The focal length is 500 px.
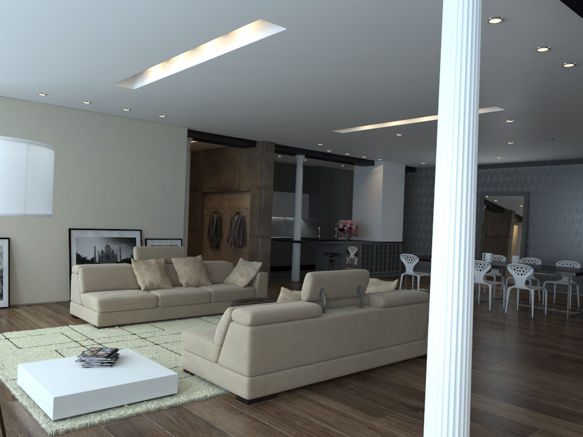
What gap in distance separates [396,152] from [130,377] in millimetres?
8781

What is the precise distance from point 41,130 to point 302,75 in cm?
430

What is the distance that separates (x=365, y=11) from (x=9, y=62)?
4.02 meters

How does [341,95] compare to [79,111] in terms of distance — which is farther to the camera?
[79,111]

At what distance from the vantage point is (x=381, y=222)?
12912 millimetres

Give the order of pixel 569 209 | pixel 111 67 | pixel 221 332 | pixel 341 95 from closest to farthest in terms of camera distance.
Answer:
pixel 221 332, pixel 111 67, pixel 341 95, pixel 569 209

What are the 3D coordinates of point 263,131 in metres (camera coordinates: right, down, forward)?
(-0.51, -1.59, 9.25)

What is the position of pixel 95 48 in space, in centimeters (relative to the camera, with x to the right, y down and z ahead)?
(-191, -166, 494)

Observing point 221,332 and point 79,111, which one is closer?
point 221,332

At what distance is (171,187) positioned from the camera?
8.96 metres

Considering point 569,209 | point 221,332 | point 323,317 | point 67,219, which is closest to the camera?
point 221,332

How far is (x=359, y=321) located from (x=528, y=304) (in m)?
6.21

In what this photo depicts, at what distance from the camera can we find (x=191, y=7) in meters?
3.88

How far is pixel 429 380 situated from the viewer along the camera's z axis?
6.87ft

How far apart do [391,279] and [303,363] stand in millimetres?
9053

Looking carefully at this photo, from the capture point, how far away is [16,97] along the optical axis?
7.22 m

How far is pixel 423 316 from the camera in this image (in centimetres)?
520

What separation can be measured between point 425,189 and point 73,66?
10.5m

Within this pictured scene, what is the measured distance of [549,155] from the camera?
10859 mm

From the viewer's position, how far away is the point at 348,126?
8450 millimetres

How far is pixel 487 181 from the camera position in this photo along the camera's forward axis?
12.7 meters

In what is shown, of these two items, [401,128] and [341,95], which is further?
[401,128]

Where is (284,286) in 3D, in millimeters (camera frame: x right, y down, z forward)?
(-149, 1426, 10583)
